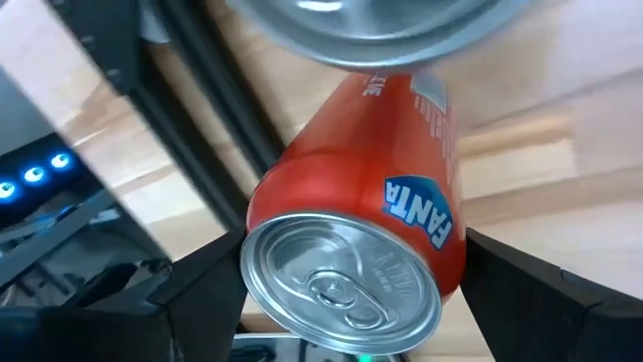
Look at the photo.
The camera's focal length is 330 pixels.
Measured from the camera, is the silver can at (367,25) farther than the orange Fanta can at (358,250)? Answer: No.
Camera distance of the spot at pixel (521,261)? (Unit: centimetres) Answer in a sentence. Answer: The distance between the lens and the spot at pixel (521,261) is 7.9 cm.
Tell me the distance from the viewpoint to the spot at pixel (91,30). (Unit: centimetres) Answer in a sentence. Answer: The z-distance from the camera to the spot at pixel (91,30) is 17.9 cm.
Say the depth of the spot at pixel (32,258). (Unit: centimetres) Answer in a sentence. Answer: Looking through the camera, the spot at pixel (32,258) is about 93.4 cm away.
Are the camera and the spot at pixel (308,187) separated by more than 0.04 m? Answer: Yes.
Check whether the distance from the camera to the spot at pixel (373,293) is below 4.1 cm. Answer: No.
